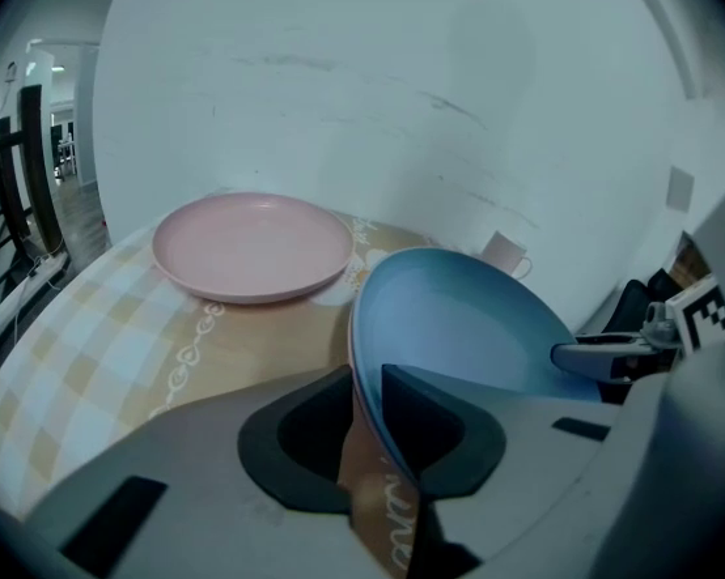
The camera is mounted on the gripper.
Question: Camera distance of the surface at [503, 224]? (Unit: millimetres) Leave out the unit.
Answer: 437

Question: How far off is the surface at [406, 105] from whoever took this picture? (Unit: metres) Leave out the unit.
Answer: 0.278

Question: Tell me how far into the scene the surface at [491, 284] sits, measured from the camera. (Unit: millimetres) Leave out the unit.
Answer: 198

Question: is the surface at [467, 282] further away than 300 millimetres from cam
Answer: no

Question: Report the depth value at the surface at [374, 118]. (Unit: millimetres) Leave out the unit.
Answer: 295

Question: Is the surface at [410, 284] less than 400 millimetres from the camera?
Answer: yes

